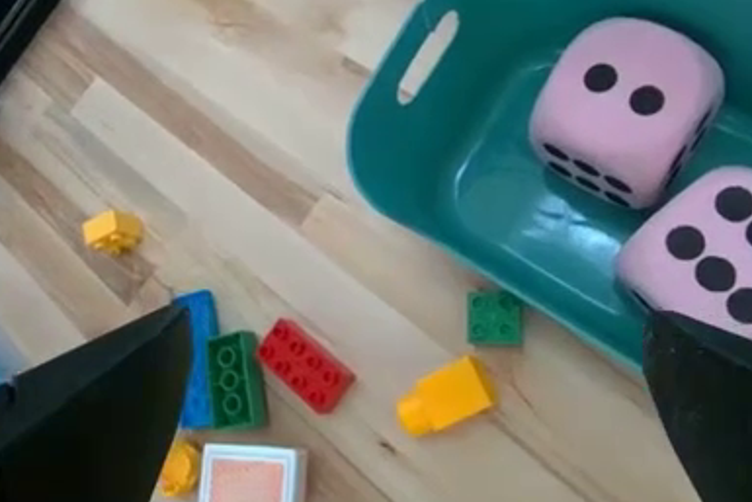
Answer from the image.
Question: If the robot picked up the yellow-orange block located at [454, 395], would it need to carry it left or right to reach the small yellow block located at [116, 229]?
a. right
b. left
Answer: b

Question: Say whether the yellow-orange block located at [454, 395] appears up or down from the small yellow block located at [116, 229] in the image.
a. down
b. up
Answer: a

